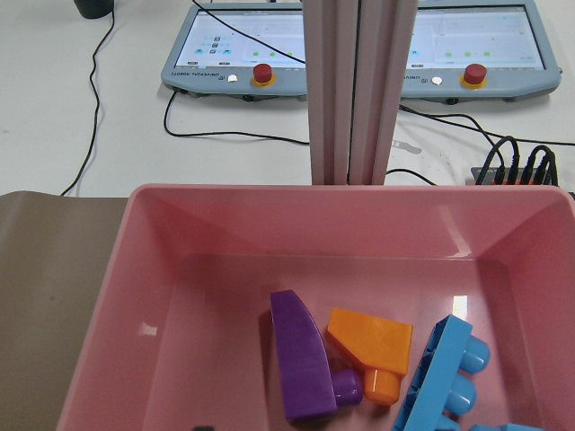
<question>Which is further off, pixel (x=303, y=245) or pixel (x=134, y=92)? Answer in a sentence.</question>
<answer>Between pixel (x=303, y=245) and pixel (x=134, y=92), the one lying at greater depth is pixel (x=134, y=92).</answer>
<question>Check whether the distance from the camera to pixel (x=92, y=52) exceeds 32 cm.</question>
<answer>yes</answer>
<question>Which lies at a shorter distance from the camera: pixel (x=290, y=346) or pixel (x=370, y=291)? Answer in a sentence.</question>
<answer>From the camera's viewpoint, the closer of pixel (x=290, y=346) and pixel (x=370, y=291) is pixel (x=290, y=346).</answer>
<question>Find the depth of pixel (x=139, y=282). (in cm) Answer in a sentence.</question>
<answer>The distance from the camera to pixel (x=139, y=282) is 32.4 cm.</answer>
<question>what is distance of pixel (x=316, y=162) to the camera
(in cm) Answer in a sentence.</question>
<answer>In camera coordinates, pixel (x=316, y=162) has a depth of 33.4 cm.</answer>
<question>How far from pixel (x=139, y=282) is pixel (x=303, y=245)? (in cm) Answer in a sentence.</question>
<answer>Taking depth into account, pixel (x=303, y=245) and pixel (x=139, y=282) are 14.2 cm apart.</answer>
